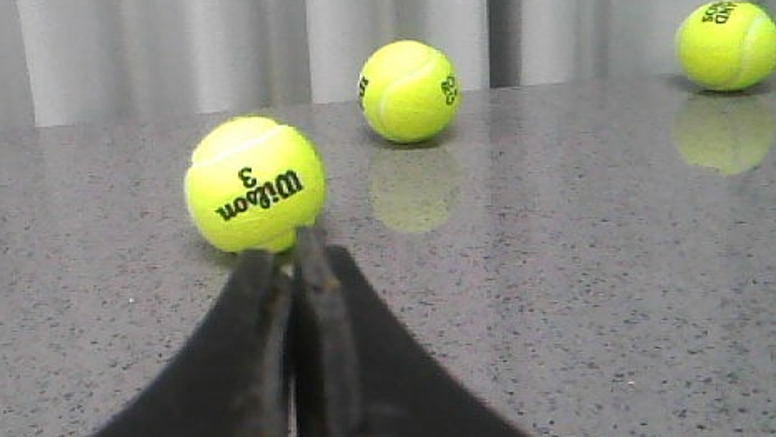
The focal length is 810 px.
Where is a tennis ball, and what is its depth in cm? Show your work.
Pixel: (257, 175)
Edge pixels: (184, 184), (323, 184)
Size in the image = 323 - 184 = 139 px
True size ~ 6.7 cm
Distance from the camera = focal length * true size / size in the image = 810 * 6.7 / 139 = 39.0 cm
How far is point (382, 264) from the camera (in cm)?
38.2
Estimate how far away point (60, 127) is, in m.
0.68
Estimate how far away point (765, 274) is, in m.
0.34
